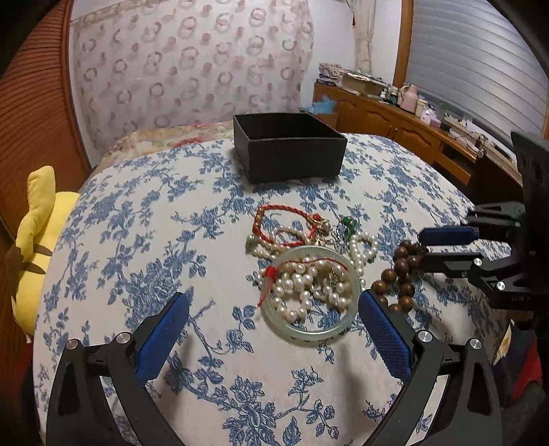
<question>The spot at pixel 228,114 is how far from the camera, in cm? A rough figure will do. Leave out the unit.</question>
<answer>180</answer>
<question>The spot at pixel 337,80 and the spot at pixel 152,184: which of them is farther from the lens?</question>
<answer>spot at pixel 337,80</answer>
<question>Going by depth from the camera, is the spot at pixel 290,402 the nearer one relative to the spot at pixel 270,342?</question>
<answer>yes</answer>
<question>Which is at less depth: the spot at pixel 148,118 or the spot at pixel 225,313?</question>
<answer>spot at pixel 225,313</answer>
